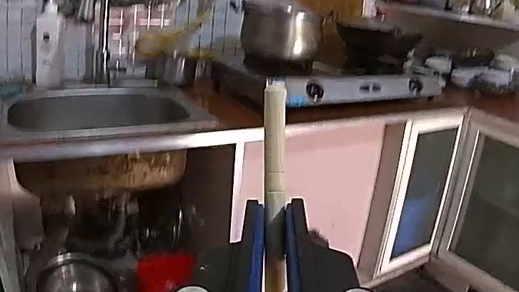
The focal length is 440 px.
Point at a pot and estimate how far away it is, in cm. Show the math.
Position in the image: (279, 28)
Edges: (240, 39), (320, 17)
Apparent size = sqrt((320 - 240)^2 + (39 - 17)^2) = 83 px
Physical size: about 24.1 cm
Depth = focal length * physical size / apparent size = 440 * 24.1 / 83 = 127.8 cm
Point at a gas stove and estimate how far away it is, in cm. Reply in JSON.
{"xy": [354, 80], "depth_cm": 126.0}
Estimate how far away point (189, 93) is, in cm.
126.5
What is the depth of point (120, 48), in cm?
132.0
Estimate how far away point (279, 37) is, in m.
1.223
